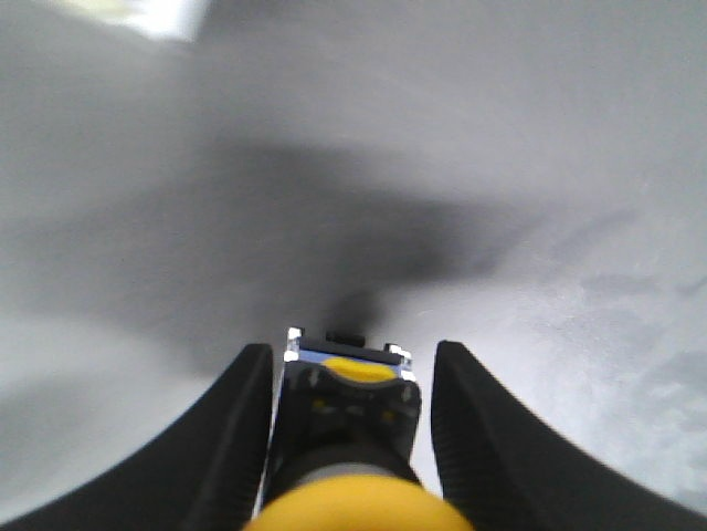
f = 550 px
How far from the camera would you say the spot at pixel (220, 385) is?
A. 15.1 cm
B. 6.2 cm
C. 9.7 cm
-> C
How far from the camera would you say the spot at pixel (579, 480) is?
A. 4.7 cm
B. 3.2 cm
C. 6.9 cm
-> C
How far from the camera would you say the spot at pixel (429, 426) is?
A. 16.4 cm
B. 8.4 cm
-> A
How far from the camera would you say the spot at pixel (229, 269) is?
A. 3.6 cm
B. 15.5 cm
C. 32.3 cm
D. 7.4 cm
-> B
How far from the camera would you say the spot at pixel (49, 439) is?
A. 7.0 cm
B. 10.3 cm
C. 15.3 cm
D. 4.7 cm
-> C
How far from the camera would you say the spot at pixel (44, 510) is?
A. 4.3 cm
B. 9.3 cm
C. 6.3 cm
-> C
